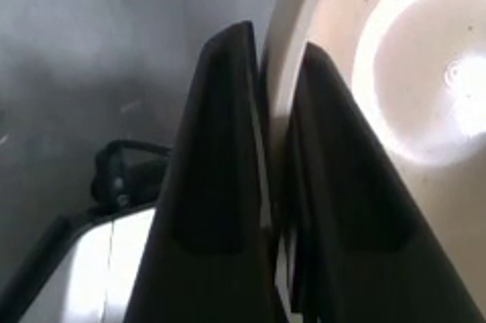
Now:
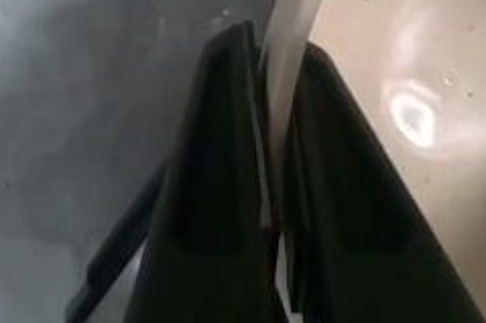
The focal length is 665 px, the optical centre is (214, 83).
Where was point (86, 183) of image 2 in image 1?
out of view
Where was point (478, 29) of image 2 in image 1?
hidden
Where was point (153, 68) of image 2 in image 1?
[6, 173]
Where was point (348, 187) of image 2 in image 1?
on the gripper
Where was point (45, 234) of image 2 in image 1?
out of view
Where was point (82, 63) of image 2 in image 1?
out of view
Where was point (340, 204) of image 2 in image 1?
on the gripper
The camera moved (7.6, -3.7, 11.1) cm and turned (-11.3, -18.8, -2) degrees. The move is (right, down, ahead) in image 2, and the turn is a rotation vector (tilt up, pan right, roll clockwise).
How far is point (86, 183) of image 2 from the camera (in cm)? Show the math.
Match in image 1: out of view, so can't triangulate
Estimated depth: about 65.8 cm
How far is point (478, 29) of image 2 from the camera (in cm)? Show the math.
Match in image 1: hidden, so can't triangulate
Estimated depth: about 16.1 cm
